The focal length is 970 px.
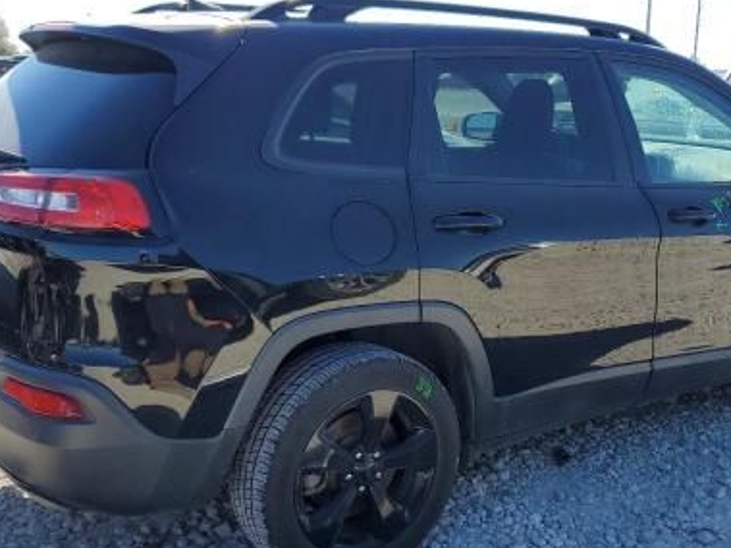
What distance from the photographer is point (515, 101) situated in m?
3.37

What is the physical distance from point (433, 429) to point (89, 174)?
1323 mm

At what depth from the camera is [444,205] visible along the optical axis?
3.05m

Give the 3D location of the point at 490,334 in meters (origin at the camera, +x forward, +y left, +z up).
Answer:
(3.19, -0.42, -0.20)

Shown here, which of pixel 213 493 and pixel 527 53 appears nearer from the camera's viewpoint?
pixel 213 493

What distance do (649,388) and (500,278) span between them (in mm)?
993

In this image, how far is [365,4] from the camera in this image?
10.6 feet

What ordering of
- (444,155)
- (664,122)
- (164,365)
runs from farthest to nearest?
(664,122) → (444,155) → (164,365)

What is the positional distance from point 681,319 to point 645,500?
72cm

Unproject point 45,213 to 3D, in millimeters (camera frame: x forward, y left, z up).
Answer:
(2605, 831, 157)

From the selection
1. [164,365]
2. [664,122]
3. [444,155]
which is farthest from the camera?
[664,122]

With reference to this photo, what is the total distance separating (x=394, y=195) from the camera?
2.97 meters

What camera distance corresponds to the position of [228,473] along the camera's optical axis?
9.67 ft

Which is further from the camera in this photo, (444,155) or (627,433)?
(627,433)

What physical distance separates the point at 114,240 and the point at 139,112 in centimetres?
39

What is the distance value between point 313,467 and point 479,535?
2.65ft

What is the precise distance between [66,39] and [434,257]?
133cm

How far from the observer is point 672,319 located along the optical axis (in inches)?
145

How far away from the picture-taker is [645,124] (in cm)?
366

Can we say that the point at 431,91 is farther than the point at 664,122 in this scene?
No

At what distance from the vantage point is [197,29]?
2865 mm

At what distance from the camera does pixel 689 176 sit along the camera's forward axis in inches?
148

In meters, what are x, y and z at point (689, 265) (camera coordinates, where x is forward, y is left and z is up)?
(3.65, -1.24, 0.03)
